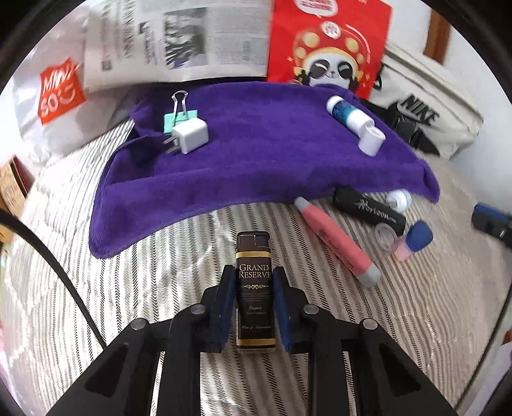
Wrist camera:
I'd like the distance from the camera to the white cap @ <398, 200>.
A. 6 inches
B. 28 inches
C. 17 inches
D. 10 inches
A
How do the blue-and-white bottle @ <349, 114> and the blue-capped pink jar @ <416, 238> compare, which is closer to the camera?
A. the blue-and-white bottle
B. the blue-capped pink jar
B
